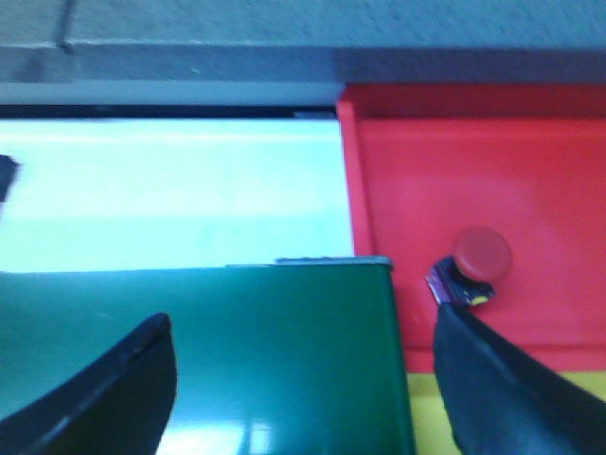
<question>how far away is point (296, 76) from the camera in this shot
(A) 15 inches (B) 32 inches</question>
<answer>A</answer>
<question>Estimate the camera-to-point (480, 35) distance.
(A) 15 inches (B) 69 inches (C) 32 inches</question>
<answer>A</answer>
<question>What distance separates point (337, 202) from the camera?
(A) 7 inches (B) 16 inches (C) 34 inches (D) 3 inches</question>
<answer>B</answer>
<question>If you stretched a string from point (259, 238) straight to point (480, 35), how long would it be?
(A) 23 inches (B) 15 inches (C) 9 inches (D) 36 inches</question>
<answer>C</answer>
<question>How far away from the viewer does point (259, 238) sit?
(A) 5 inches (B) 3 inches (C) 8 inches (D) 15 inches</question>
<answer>D</answer>
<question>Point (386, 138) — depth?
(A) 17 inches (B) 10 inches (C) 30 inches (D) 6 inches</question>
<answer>A</answer>
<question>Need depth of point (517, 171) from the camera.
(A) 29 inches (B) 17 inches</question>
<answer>B</answer>
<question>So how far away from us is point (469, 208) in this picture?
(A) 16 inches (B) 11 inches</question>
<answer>A</answer>
